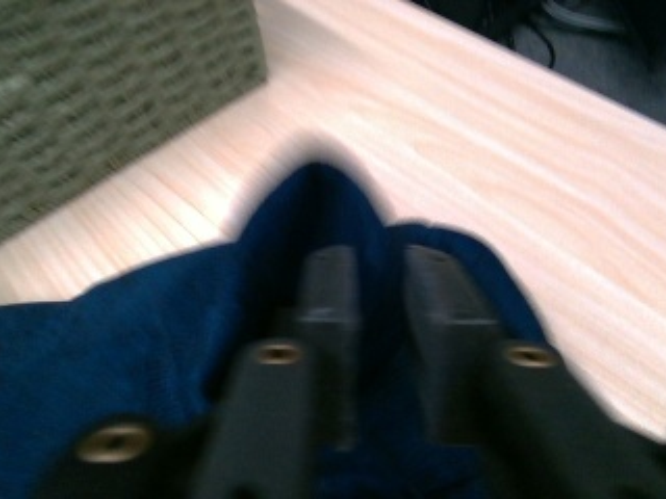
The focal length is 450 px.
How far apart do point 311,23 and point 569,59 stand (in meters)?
1.48

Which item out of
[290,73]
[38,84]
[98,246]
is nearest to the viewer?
[38,84]

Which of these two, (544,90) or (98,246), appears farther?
(544,90)

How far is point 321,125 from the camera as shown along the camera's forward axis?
0.28 m

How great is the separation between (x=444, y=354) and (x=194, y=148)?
0.24m

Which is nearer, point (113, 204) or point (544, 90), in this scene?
point (113, 204)

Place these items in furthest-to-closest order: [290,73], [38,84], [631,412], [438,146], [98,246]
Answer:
[290,73] > [438,146] > [98,246] > [38,84] > [631,412]

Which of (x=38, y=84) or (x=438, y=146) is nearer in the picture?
(x=38, y=84)

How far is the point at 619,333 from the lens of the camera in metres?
0.21

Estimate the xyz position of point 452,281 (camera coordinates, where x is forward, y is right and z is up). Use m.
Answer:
(0.090, 0.024, -0.006)

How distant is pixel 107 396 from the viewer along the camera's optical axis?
19.5 centimetres

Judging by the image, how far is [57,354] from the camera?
0.21 meters

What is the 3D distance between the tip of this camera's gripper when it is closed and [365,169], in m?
0.16

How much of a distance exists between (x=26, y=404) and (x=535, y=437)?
0.703ft

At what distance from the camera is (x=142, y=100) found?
252 millimetres

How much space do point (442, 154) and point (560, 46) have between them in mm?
1579

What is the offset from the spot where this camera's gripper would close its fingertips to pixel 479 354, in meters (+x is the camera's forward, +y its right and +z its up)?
(-0.038, 0.016, -0.011)

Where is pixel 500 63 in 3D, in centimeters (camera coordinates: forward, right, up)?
(30.5, 11.4, 12.6)

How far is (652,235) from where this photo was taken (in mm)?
232

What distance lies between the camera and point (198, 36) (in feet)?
0.83

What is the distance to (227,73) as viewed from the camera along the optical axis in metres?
0.28

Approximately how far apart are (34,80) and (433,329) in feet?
0.73

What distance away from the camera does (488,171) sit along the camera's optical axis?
0.26 meters

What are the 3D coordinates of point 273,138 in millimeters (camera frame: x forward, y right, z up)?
(279, -36, 69)

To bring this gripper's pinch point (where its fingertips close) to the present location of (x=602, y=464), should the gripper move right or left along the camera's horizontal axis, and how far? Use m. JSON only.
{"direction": "right", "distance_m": 0.021}

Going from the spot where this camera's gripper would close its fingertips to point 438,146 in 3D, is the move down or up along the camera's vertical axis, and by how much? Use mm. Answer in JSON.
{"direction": "up", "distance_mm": 68}

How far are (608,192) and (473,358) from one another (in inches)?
8.63
